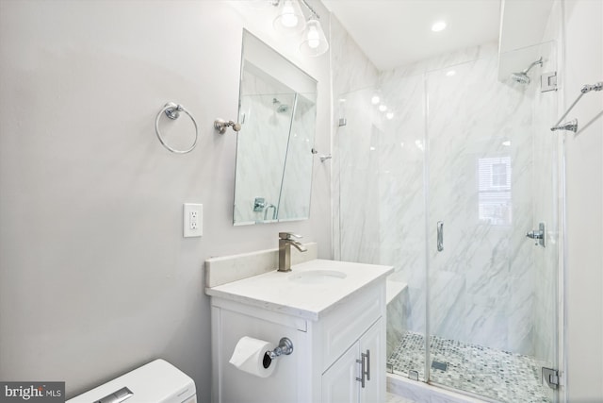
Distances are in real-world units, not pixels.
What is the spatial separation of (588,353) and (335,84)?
2009mm

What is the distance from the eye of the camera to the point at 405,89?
250 centimetres

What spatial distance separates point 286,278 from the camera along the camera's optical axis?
132cm

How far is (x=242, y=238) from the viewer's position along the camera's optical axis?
1.32 meters

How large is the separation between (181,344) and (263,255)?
1.65 feet

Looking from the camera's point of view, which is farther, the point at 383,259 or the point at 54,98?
the point at 383,259

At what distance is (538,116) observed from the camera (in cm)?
190

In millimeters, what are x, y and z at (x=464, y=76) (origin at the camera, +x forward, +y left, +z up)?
(2348, -1331, 1019)

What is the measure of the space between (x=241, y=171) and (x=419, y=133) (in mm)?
1695

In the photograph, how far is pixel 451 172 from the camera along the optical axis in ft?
7.29

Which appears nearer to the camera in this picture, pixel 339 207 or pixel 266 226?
pixel 266 226

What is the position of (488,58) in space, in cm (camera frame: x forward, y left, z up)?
(224, -146, 111)

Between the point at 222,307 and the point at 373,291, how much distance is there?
0.69 meters

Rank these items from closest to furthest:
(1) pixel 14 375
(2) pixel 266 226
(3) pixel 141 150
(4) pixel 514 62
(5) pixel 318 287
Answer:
(1) pixel 14 375
(3) pixel 141 150
(5) pixel 318 287
(2) pixel 266 226
(4) pixel 514 62

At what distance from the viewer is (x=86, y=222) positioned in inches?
31.4

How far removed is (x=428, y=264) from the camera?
7.25ft

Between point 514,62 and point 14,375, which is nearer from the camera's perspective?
point 14,375

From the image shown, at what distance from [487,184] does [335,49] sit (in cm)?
151

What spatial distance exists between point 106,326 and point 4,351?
8.5 inches

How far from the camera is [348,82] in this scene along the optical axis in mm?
2348

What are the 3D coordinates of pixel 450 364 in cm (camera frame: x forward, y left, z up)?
(199, -104, -113)

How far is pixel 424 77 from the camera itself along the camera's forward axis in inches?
94.6

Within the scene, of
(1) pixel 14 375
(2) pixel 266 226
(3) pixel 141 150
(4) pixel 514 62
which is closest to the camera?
(1) pixel 14 375
